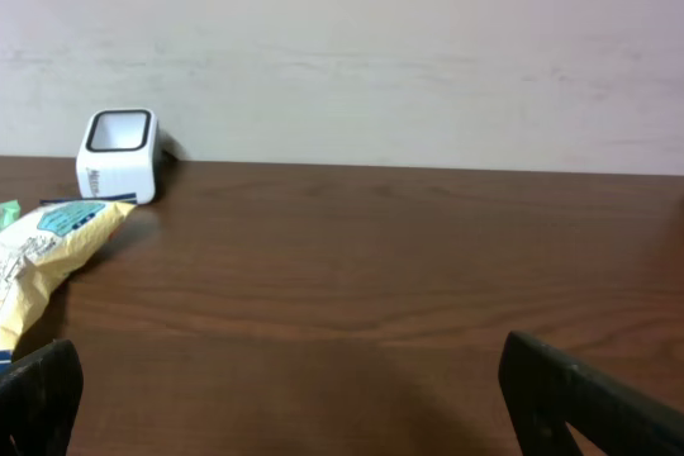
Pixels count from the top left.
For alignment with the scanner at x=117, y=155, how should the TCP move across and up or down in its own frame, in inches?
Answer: Left 7.6 inches, down 1.9 inches.
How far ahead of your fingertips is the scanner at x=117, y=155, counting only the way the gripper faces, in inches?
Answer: 15.1 inches.
